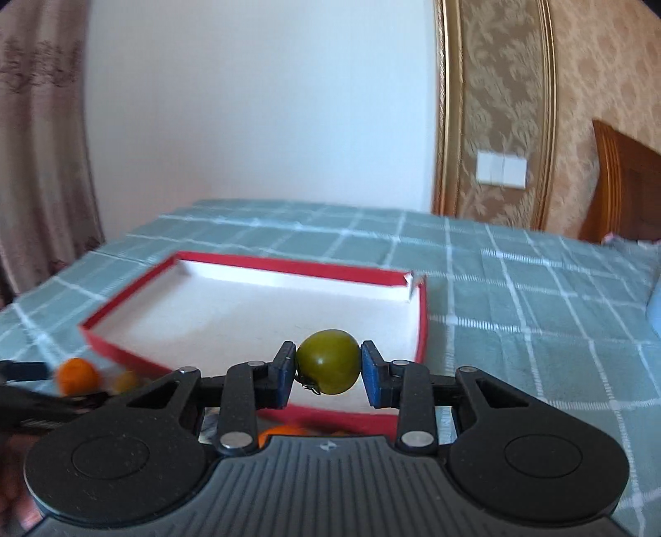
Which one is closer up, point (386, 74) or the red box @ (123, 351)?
The red box @ (123, 351), I think.
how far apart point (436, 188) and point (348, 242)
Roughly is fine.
My estimate is 443 mm.
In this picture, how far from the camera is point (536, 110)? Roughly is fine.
It's about 673 mm away.
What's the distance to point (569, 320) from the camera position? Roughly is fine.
I'd estimate 295 mm.
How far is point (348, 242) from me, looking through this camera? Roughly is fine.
About 506 mm from the camera.
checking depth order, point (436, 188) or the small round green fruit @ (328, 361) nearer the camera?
It's the small round green fruit @ (328, 361).
